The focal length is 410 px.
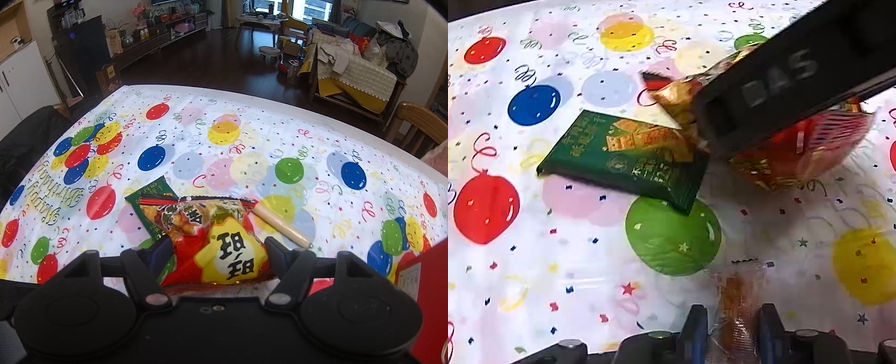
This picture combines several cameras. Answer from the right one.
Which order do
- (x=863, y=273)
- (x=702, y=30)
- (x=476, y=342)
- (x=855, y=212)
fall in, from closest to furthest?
(x=476, y=342)
(x=863, y=273)
(x=855, y=212)
(x=702, y=30)

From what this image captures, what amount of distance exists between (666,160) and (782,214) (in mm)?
66

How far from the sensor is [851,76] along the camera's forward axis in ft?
0.245

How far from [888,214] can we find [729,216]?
9.1cm

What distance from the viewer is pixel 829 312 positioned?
166 millimetres

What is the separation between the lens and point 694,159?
0.732 ft

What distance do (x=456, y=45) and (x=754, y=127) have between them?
0.349 m

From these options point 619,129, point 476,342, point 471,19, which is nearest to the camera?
point 476,342

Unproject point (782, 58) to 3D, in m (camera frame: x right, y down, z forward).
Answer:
(0.024, -0.027, 0.085)

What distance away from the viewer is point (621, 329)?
163 millimetres

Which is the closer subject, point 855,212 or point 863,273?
point 863,273

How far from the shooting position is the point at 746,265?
183mm

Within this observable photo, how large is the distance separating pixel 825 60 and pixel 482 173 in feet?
0.672

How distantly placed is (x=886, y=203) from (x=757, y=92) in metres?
0.158

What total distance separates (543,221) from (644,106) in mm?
105

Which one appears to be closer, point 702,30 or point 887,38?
point 887,38

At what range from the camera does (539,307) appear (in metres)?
0.168

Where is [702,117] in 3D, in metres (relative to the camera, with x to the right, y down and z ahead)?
(0.008, -0.017, 0.106)

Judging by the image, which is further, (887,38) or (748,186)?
(748,186)

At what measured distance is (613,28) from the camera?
13.34 inches

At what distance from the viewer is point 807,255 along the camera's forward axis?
0.187 metres

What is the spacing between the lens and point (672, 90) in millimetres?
171

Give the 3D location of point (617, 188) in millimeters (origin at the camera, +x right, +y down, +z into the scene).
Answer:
(-29, 3, 216)
